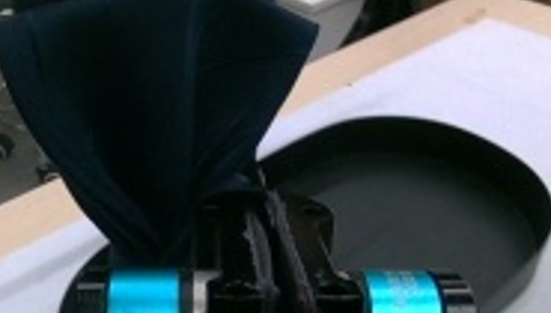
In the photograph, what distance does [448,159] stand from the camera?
44.3 cm

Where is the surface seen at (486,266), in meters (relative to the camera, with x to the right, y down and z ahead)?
(0.117, 0.062, 0.374)

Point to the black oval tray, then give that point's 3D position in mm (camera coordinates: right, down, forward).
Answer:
[460, 210], at (112, 34, 415)

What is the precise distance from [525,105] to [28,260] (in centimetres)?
38.3

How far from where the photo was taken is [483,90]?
0.54 metres

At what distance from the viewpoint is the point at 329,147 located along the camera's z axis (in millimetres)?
443

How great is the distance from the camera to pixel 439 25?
0.69 metres

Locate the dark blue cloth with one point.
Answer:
(159, 84)

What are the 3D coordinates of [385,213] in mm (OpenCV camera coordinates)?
(67, 36, 412)

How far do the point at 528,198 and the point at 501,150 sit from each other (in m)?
0.03

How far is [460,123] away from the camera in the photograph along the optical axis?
499mm

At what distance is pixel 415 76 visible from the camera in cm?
55.8

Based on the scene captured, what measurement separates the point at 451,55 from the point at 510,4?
0.655ft

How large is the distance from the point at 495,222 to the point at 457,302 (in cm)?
33.8

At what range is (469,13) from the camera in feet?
2.38

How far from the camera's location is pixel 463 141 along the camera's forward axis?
43.2cm
